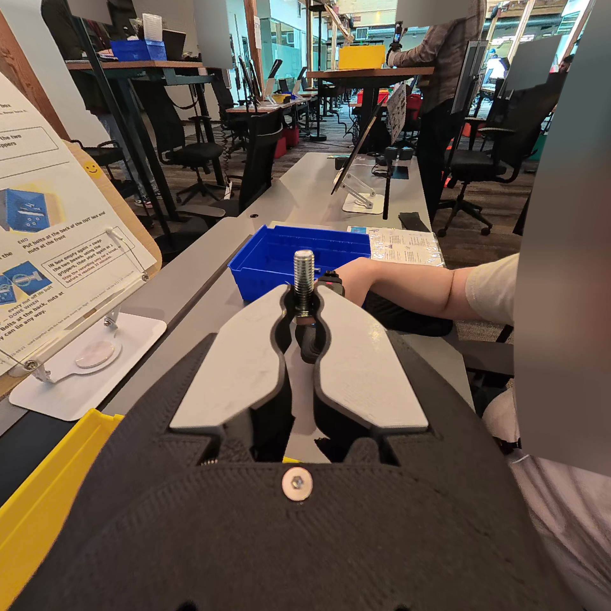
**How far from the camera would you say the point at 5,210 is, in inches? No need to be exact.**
~12 in

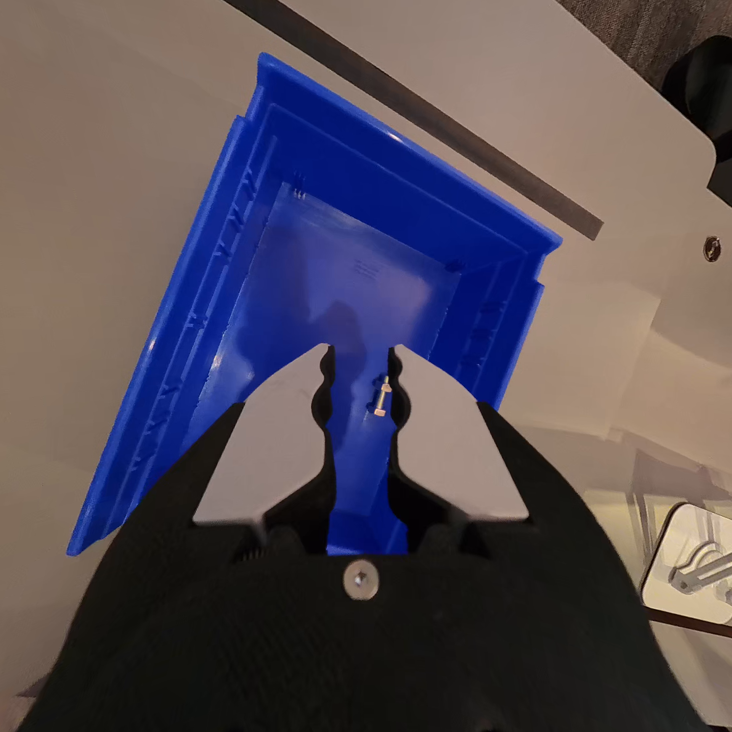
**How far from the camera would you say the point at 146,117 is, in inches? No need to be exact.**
~9 in

